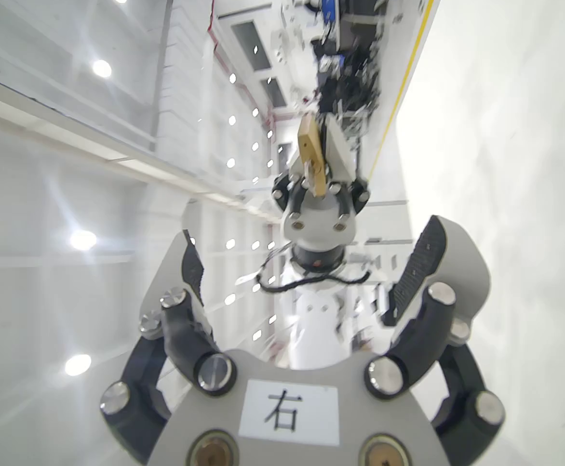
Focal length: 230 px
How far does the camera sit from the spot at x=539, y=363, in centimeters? Roughly 19.7 cm.
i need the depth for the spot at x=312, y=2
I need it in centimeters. Around 294.0 cm.
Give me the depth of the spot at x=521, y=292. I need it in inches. I'd estimate 8.5 in.
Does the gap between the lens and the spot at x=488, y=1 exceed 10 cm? yes
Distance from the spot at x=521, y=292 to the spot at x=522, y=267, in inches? Straight line: 1.0 in.
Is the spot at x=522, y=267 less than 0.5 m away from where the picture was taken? yes
